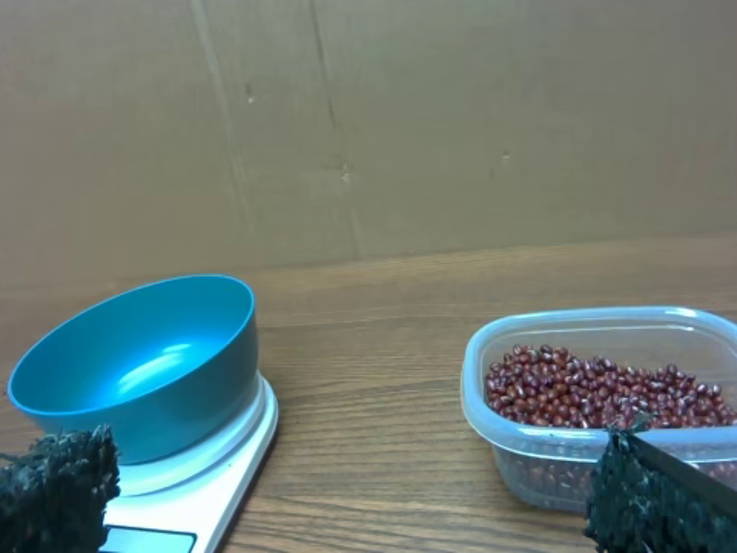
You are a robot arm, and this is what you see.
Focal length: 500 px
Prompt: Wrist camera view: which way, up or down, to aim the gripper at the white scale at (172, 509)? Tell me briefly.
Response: Down from the camera's view.

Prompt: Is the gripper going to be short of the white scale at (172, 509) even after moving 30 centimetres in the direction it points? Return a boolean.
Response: false

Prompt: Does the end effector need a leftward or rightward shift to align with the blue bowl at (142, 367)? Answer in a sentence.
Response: It's left for the blue bowl at (142, 367).

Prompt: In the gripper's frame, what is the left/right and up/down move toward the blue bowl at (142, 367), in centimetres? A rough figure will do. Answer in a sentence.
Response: Move the gripper 18 centimetres to the left and 17 centimetres down.

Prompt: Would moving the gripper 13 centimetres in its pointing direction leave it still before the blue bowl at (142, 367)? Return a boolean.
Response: true

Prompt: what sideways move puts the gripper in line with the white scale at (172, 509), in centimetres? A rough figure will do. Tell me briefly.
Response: Probably 12 centimetres to the left.

